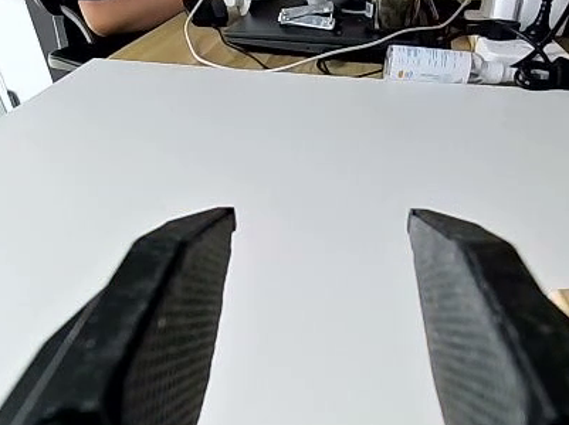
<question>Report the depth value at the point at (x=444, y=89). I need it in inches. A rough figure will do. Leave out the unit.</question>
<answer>17</answer>
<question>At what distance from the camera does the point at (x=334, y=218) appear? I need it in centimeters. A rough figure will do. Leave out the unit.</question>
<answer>27</answer>
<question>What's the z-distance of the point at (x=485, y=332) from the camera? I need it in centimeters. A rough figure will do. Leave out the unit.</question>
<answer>6</answer>
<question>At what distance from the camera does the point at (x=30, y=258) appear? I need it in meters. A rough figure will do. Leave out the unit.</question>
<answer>0.26</answer>
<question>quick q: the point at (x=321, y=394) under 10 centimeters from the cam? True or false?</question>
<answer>false</answer>
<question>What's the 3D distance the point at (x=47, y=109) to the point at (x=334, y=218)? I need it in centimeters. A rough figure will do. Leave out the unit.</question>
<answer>30</answer>
